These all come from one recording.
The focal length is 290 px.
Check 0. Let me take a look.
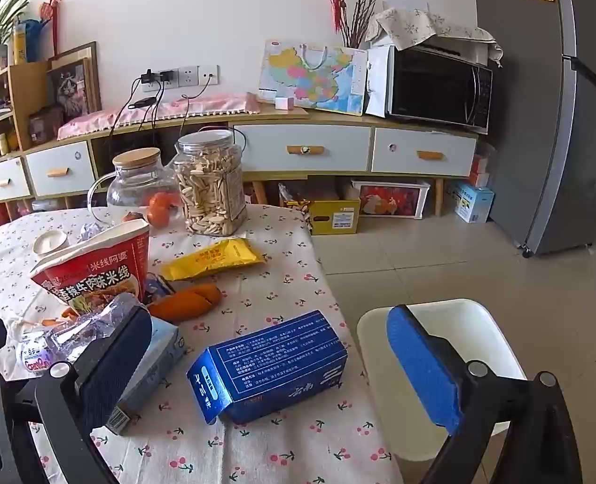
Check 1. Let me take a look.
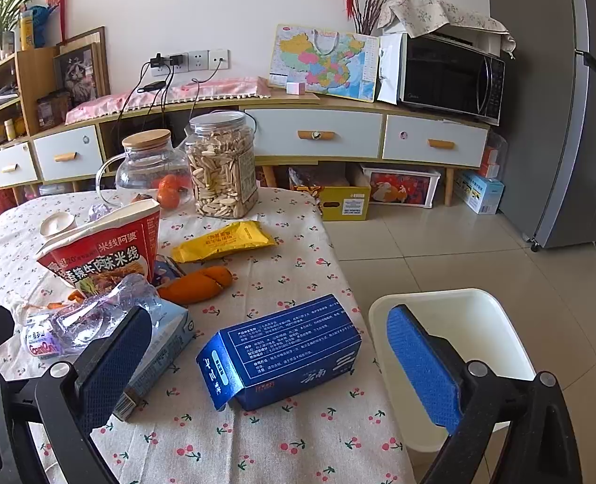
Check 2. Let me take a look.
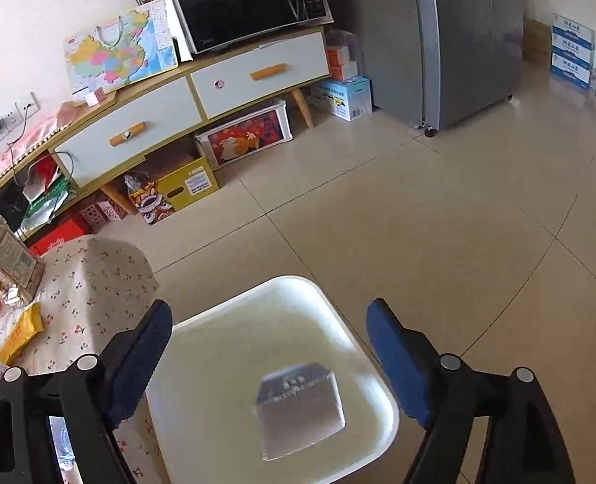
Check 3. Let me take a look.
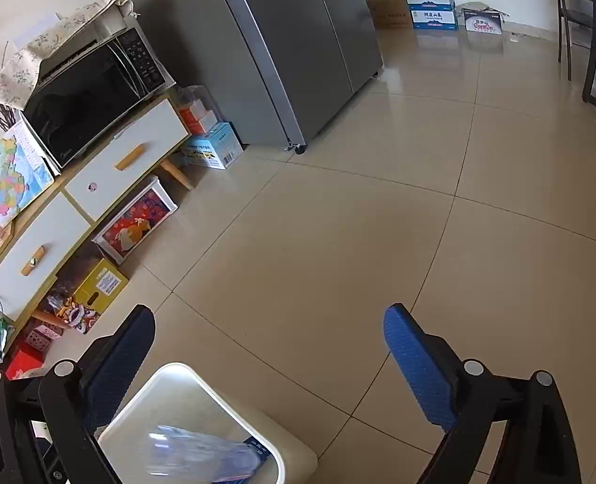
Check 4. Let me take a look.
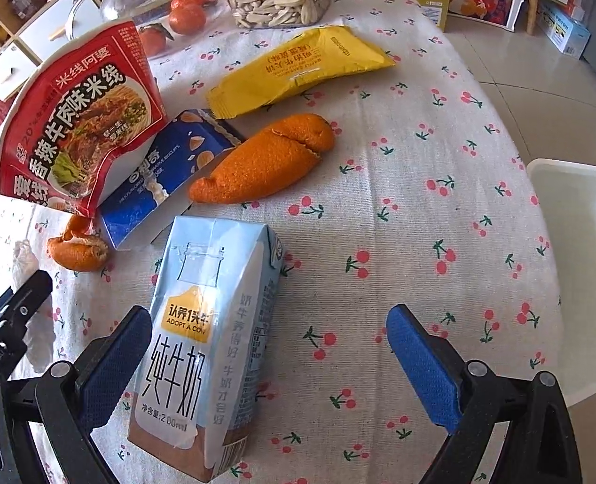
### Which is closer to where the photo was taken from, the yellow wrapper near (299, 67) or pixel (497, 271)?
pixel (497, 271)

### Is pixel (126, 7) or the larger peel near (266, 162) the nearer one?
the larger peel near (266, 162)

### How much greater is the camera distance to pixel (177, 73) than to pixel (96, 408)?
15.5 cm

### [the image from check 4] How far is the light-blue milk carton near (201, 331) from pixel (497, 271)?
15.2 cm

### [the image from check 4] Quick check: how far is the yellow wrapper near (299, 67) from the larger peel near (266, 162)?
8.8 cm

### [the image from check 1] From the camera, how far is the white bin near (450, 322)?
41.3 cm

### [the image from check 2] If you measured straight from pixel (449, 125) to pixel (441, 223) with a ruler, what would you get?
45.4 cm

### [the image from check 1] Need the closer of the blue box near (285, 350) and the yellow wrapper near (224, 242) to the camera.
the blue box

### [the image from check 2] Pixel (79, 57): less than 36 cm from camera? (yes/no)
no

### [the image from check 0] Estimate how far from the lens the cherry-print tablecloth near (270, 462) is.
17.4 cm

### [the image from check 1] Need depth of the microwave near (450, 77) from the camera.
77.8 cm

